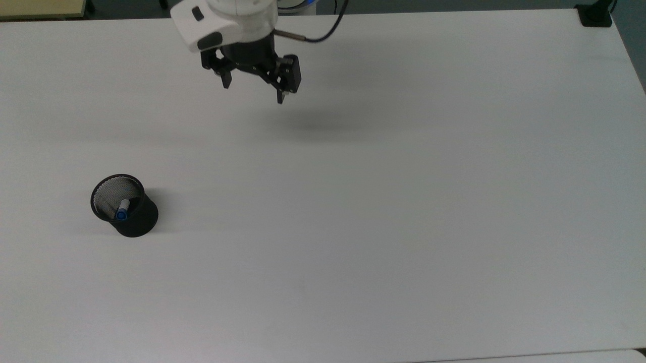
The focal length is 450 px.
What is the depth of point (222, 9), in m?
0.522
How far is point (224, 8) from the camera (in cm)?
51.9
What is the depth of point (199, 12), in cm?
53.6
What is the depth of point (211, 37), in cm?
54.2
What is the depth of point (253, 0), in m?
0.513
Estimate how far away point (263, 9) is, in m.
0.533
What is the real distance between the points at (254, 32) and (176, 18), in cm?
9.4
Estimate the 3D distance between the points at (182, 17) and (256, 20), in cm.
8.9
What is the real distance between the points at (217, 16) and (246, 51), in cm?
7.0
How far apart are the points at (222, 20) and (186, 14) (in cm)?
4.8
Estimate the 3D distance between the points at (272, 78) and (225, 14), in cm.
15.4
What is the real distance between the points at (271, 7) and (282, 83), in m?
0.156
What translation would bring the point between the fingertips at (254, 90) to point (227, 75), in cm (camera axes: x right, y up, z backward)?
-4.0, 2.0, 1.8
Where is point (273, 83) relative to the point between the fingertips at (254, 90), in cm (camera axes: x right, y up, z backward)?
3.8, -0.1, 5.4
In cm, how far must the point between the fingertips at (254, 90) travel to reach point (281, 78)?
6.6
